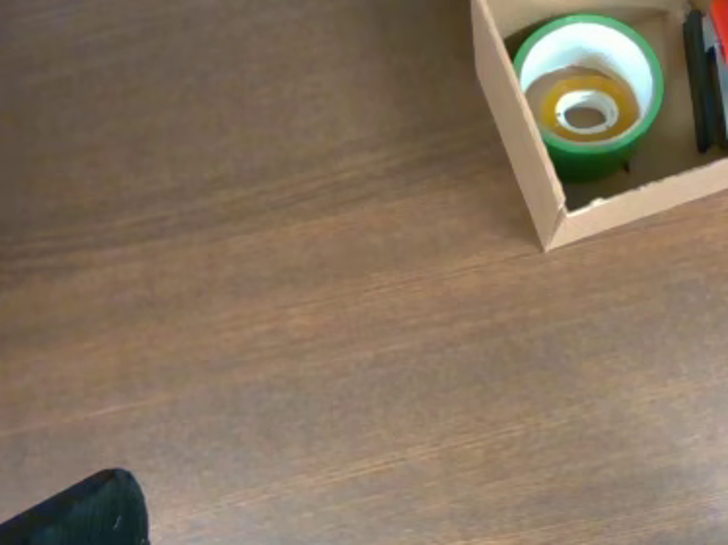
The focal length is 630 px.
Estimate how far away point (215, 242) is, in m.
0.425
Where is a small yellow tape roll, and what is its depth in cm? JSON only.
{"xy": [588, 82], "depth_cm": 40.9}
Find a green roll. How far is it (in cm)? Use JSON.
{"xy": [584, 41], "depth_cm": 38.6}
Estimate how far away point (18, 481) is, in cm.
40.3
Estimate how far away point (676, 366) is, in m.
0.390
